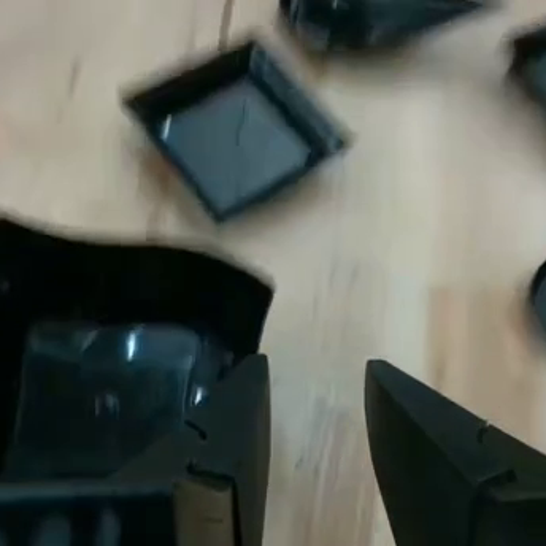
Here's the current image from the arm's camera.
1. If I'm looking through this camera, how far away is the larger square plate seen at (35, 349), in inches?
5.5 inches
2. Where is the larger square plate seen at (35, 349) left-right relative to the gripper fingers, and how far, in inches?
left 3.0 inches
